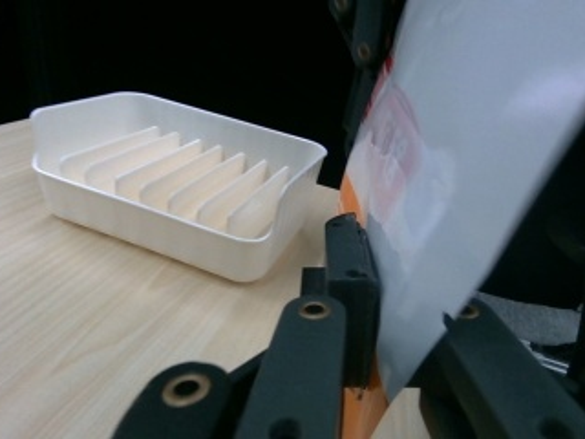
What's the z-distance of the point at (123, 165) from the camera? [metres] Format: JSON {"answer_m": 0.373}
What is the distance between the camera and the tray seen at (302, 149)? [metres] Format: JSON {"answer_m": 0.393}
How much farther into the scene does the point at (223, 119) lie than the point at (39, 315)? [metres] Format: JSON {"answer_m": 0.142}
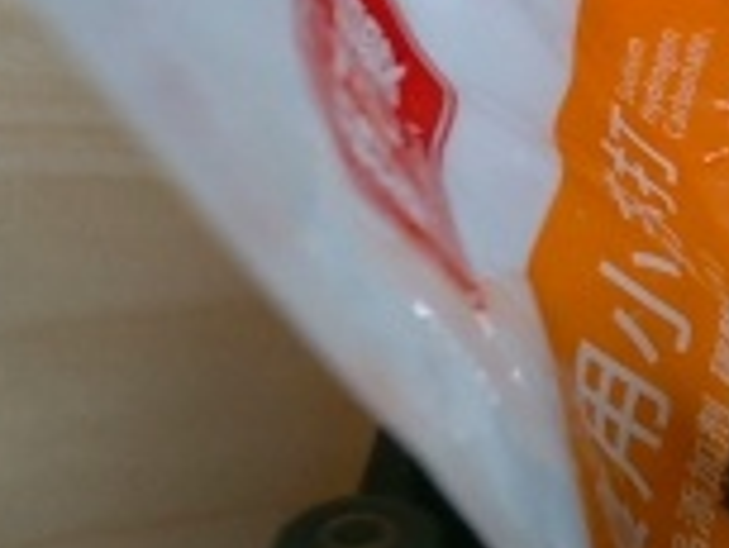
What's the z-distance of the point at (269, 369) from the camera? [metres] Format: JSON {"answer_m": 0.123}
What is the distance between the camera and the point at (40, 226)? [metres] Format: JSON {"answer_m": 0.120}
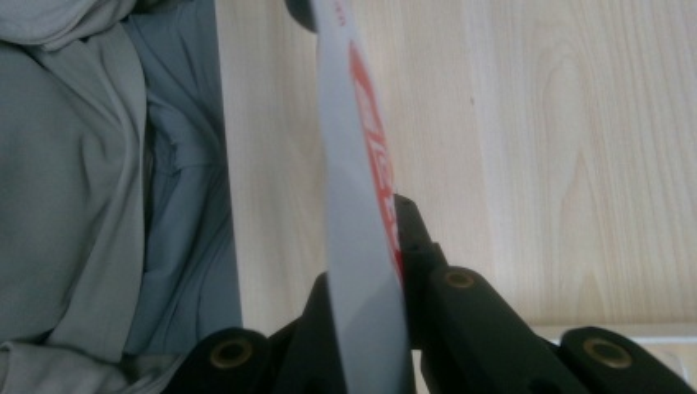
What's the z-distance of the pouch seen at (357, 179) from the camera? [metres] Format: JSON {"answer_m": 0.076}
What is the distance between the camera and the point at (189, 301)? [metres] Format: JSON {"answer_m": 0.352}
